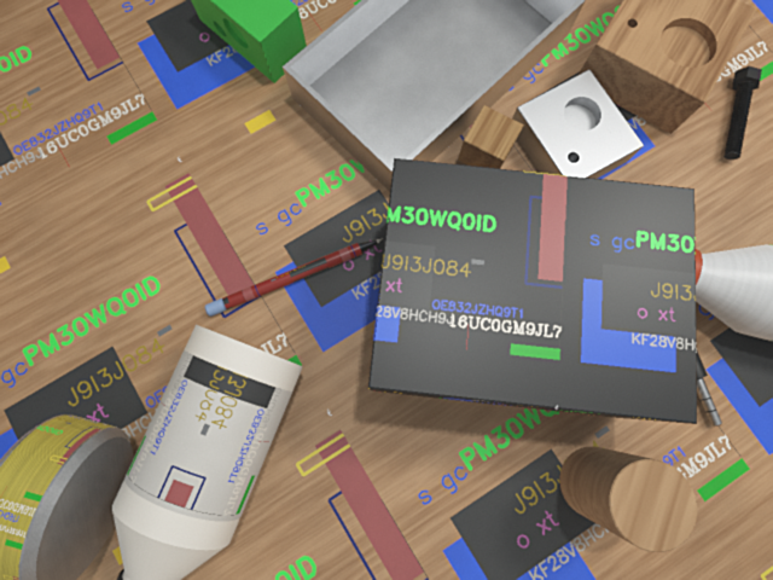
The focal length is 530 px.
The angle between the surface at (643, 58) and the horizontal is 0°.
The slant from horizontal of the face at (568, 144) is 0°.
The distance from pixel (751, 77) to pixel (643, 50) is 9 cm.
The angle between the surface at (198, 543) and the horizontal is 44°.
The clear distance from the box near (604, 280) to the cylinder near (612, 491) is 2 cm.
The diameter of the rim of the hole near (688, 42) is 4 cm.
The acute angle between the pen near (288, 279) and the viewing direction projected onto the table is 66°.
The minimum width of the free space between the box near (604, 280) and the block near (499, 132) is 3 cm.
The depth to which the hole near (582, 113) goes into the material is 1 cm.
